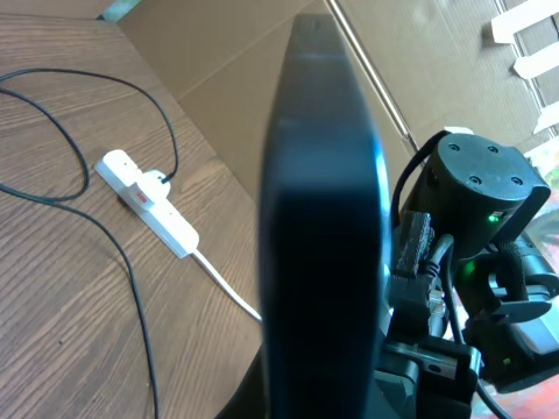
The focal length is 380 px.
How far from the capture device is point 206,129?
1.003m

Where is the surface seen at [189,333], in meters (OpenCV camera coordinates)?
(-0.138, 0.192, 0.600)

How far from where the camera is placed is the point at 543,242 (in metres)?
1.014

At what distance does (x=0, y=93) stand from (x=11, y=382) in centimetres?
37.9

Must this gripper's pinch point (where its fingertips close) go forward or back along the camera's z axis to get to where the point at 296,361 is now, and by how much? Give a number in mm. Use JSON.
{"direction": "back", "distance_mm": 43}

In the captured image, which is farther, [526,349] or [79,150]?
[79,150]

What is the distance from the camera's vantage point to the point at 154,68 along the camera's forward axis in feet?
3.143

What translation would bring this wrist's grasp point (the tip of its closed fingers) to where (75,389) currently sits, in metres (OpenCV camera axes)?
(-0.225, 0.158, 0.328)

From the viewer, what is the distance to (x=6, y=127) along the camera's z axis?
0.524 meters

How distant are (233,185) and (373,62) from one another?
459 mm

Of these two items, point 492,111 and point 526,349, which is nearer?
point 526,349

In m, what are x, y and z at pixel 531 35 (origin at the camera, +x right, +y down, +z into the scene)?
(0.575, -0.398, 0.804)

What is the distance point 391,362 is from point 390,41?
84.1 cm

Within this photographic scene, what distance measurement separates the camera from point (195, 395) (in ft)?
1.795

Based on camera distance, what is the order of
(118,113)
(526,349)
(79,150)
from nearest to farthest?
(526,349) → (79,150) → (118,113)

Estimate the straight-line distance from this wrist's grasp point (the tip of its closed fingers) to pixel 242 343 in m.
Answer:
0.638

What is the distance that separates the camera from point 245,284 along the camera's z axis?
799 mm

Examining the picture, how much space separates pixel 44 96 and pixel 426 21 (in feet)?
2.507

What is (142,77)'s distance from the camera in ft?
2.916

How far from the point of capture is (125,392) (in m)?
0.466

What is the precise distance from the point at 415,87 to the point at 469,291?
742mm

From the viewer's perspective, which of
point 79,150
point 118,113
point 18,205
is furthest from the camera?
point 118,113

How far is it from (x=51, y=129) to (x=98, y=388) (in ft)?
1.221

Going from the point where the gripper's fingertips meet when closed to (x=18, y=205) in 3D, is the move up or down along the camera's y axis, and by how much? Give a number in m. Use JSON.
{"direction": "up", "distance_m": 0.039}

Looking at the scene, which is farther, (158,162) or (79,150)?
(158,162)

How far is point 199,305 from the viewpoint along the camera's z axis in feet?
2.142

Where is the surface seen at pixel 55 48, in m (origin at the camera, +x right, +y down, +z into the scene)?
(-0.383, -0.278, 0.689)
